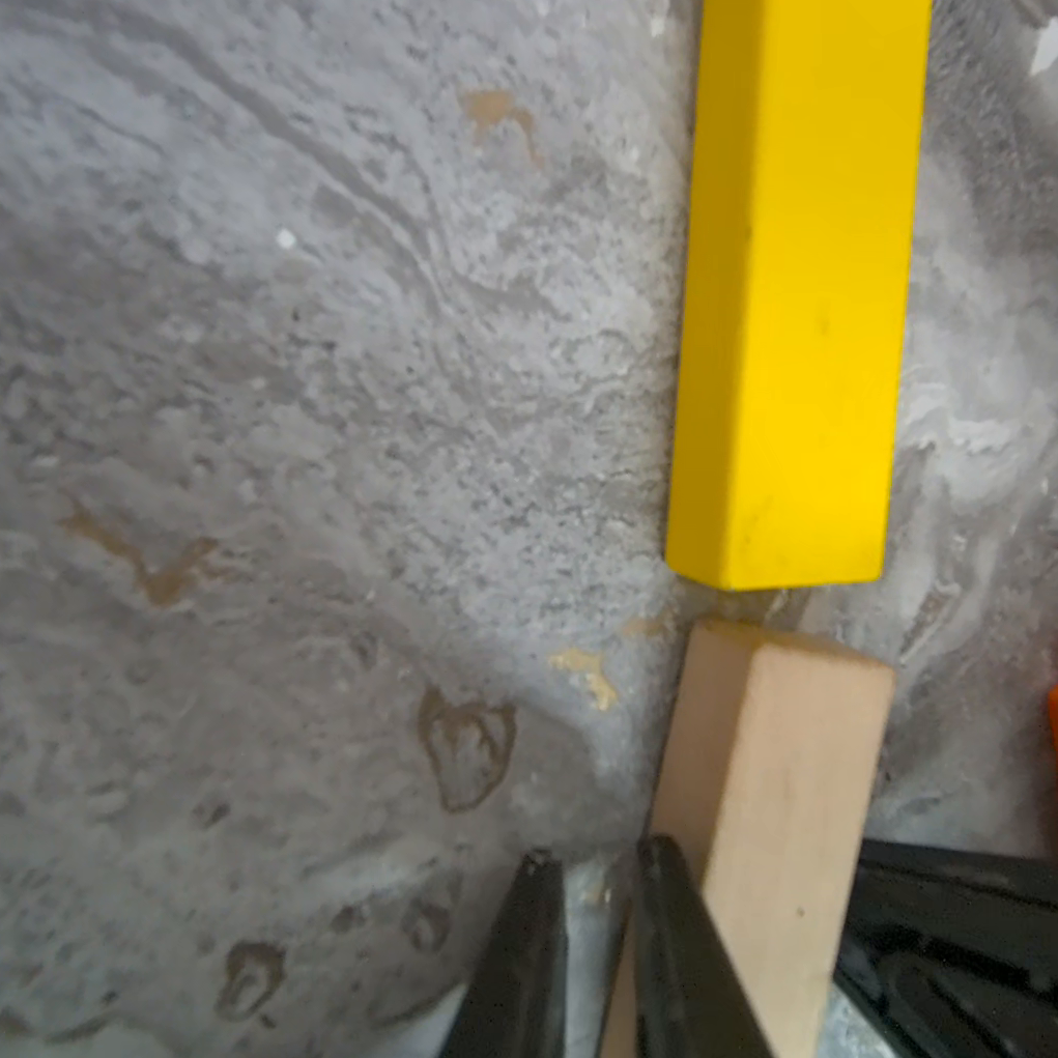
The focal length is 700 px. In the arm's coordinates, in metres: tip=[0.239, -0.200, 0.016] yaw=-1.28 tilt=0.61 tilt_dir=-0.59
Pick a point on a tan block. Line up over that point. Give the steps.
Tan block: at (764, 787)
Where the gripper would land: (589, 853)
Error right in the picture ~ 0.016 m
Error up in the picture ~ 0.013 m
Picture right, in the arm's axes = (cos(yaw), sin(yaw)) = (cos(-1.28), sin(-1.28)) = (0.287, -0.958)
Picture up, in the arm's axes = (-sin(yaw), cos(yaw)) = (0.958, 0.287)
Move = error right * picture right + error up * picture up = 0.016 * (0.287, -0.958) + 0.013 * (0.958, 0.287) = (0.017, -0.012) m
New position = tip + move = (0.239, -0.200) + (0.017, -0.012) = (0.256, -0.212) m
Distance to move = sqrt(0.017**2 + (-0.012)**2) = 0.021 m
Already lined up (within 0.02 m)? 0.021 >= 0.02, so no
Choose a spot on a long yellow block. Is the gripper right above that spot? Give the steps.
Long yellow block: at (798, 217)
Where the gripper would land: (589, 853)
Error right in the picture ~ 0.021 m
Error up in the picture ~ 0.080 m
Picture right, in the arm's axes = (cos(yaw), sin(yaw)) = (cos(-1.28), sin(-1.28)) = (0.287, -0.958)
Picture up, in the arm's axes = (-sin(yaw), cos(yaw)) = (0.958, 0.287)
Move = error right * picture right + error up * picture up = 0.021 * (0.287, -0.958) + 0.080 * (0.958, 0.287) = (0.083, 0.003) m
New position = tip + move = (0.239, -0.200) + (0.083, 0.003) = (0.322, -0.197) m
Distance to move = sqrt(0.083**2 + 0.003**2) = 0.083 m
Lined up (within 0.02 m)? 0.083 >= 0.02, so no
